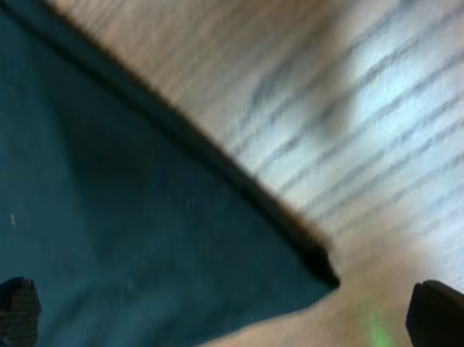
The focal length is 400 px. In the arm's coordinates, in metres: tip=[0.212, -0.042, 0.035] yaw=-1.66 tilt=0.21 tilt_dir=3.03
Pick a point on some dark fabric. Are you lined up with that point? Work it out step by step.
Dark fabric: at (22, 171)
Spot straight below the gripper: (224, 179)
Gap right in the picture ~ -0.066 m
Gap up in the picture ~ 0.002 m
Picture right, in the arm's axes = (cos(yaw), sin(yaw)) = (cos(-1.66), sin(-1.66)) = (-0.089, -0.996)
Picture up, in the arm's axes = (-sin(yaw), cos(yaw)) = (0.996, -0.089)
Move = gap right * picture right + gap up * picture up = -0.066 * (-0.089, -0.996) + 0.002 * (0.996, -0.089) = (0.008, 0.066) m
Target = tip + move = (0.212, -0.042) + (0.008, 0.066) = (0.220, 0.024) m
Distance to move = sqrt(0.008**2 + 0.066**2) = 0.066 m
Lined up (within 0.02 m)? 0.066 >= 0.02, so no
